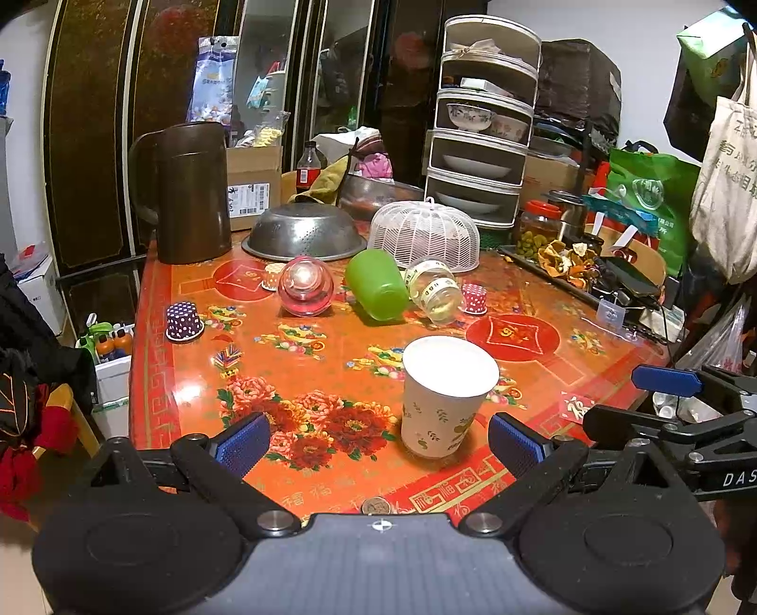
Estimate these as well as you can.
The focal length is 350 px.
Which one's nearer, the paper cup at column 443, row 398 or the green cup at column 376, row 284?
paper cup

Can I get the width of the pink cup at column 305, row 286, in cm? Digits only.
7.3

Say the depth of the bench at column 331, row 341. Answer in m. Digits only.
0.405

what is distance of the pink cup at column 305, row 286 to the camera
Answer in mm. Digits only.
434

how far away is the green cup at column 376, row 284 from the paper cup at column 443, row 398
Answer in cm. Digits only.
22.7

